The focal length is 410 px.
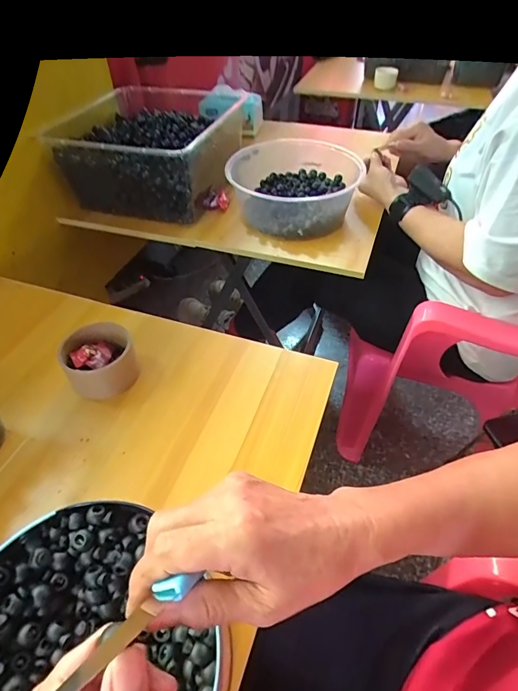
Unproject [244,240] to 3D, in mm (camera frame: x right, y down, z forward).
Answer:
(-26, -183, 715)

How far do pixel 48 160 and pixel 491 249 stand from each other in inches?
28.86

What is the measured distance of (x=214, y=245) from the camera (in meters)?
0.710

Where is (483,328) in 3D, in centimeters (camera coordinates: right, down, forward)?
(34.6, -2.6, 63.1)

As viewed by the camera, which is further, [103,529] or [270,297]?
[270,297]

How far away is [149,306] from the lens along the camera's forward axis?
54.53 inches

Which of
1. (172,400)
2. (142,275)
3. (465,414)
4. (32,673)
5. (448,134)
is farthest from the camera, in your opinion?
(142,275)

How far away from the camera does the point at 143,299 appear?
4.505ft

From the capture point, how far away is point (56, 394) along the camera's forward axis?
0.501 meters

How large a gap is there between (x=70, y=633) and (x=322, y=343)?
1042 millimetres

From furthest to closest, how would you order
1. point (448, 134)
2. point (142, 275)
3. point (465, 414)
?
point (142, 275)
point (465, 414)
point (448, 134)

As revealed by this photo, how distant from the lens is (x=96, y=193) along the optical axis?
0.767 meters

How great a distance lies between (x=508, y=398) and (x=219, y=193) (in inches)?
27.35

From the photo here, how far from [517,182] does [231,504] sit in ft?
1.659

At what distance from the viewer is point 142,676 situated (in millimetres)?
191

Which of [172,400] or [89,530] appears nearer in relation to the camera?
[89,530]

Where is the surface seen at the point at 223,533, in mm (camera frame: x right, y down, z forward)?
(-19, 100, 219)

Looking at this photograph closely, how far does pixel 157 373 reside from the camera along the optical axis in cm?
51.4

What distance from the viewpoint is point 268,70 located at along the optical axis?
182.3 centimetres

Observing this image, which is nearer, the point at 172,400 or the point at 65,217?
the point at 172,400

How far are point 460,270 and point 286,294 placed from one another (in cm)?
44.0

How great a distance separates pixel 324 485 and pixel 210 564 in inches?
31.99

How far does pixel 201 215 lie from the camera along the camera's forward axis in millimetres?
777
